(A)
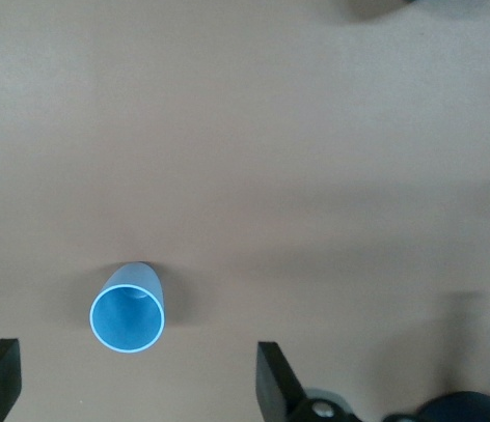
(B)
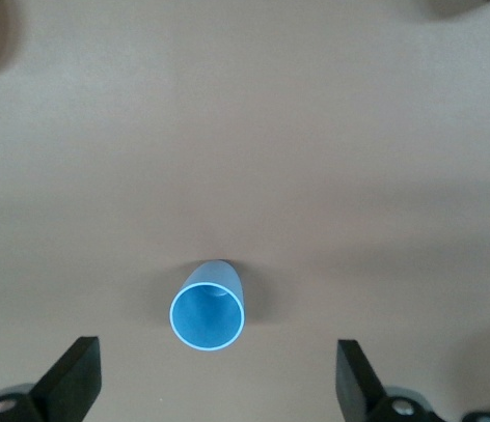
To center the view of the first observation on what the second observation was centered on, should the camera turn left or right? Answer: Left
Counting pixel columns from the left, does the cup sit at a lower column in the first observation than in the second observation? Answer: Yes
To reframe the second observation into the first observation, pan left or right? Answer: Right
